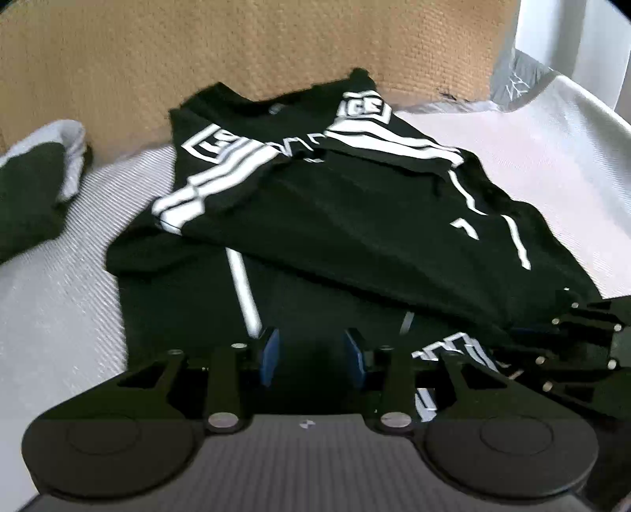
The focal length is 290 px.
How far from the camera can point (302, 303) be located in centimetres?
24.2

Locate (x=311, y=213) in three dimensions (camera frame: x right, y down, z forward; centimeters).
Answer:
(-0.2, -4.9, 28.9)

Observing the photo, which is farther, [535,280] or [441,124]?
[441,124]

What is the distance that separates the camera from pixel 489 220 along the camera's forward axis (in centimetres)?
28.9

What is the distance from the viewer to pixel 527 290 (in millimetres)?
237

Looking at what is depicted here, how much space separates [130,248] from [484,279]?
0.34 metres

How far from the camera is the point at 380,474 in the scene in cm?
4.4

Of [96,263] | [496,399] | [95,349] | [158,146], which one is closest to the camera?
[496,399]

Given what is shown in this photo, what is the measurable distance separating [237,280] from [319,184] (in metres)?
0.14

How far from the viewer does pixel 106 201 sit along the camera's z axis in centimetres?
32.3

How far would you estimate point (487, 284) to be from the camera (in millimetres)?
244

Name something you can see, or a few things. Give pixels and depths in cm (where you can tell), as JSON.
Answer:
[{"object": "white textured bedsheet", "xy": [59, 295]}, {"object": "black shirt", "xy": [335, 221], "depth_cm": 28.5}, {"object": "tan woven headboard", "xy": [237, 51], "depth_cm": 33.7}, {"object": "grey pillow", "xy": [517, 83], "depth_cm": 44.7}]

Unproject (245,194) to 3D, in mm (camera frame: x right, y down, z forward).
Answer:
(-70, -71, 291)

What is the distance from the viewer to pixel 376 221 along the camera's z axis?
0.950 ft

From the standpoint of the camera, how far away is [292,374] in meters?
0.20

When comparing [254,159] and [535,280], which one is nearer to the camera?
[535,280]

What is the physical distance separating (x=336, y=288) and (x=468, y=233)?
161mm

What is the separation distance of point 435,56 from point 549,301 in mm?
473
